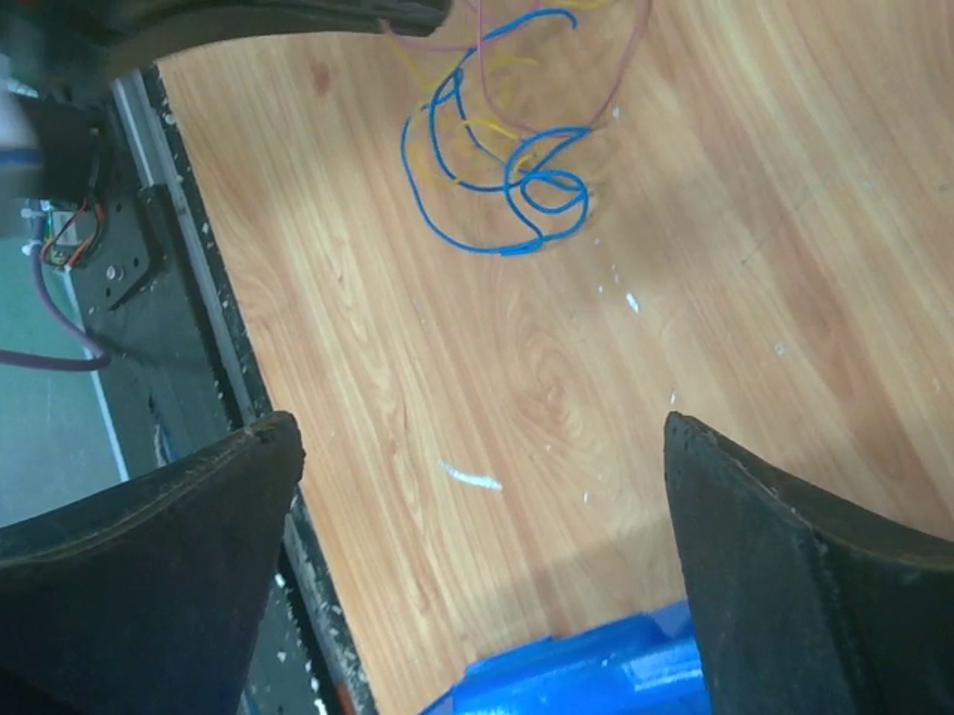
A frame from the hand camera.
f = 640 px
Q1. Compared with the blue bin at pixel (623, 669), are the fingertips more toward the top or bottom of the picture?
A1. top

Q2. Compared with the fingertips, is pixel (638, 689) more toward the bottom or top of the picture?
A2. bottom

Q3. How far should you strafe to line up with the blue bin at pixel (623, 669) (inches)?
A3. 1.4 to the right

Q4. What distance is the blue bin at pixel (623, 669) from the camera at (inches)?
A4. 6.2

